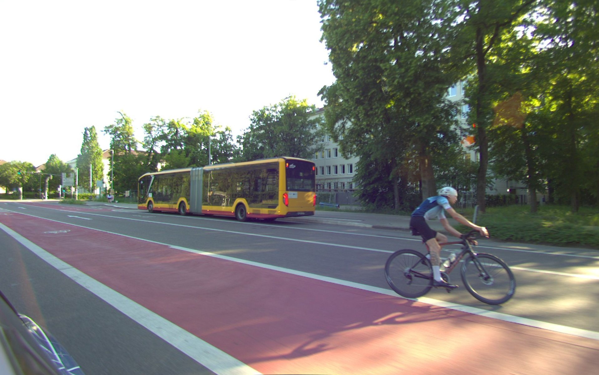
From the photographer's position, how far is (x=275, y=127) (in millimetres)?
55165

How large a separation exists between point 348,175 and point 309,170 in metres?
41.5

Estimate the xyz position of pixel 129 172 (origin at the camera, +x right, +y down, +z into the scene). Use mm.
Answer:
(-28961, -2422, 54305)

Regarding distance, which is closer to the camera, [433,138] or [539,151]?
[433,138]

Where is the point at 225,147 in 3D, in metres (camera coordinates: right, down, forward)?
(-15.16, -8.18, 68.06)

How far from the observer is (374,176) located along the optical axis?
2166 centimetres

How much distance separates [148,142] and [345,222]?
61166mm

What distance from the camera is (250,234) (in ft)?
37.7

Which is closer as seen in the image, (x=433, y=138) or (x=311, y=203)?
(x=433, y=138)

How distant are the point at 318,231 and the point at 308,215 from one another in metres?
3.28

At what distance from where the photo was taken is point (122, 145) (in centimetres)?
5965

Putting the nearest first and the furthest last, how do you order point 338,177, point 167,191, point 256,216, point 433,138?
point 433,138
point 256,216
point 167,191
point 338,177

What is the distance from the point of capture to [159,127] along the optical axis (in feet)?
220

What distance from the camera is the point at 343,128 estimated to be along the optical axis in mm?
24400

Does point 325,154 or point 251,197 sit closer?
point 251,197

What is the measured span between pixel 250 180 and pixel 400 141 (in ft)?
27.6

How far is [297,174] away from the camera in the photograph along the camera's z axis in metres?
15.6

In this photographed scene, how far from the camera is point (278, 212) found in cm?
1497

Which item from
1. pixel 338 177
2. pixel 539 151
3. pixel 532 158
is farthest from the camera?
pixel 338 177

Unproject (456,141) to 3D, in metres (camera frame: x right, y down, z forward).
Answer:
(7.71, -2.07, 14.80)

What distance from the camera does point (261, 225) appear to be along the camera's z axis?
1552 centimetres

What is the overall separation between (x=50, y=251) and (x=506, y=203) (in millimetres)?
42749

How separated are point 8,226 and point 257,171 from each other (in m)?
11.7
